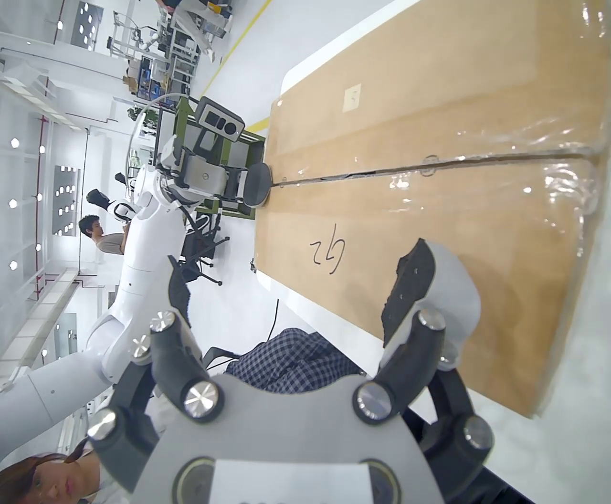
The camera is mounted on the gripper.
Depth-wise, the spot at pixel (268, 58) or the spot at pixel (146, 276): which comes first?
spot at pixel (146, 276)
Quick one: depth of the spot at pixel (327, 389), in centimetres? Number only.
6.1
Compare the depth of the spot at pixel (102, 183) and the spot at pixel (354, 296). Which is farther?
spot at pixel (102, 183)
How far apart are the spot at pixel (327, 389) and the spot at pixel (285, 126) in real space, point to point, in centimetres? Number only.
28.7
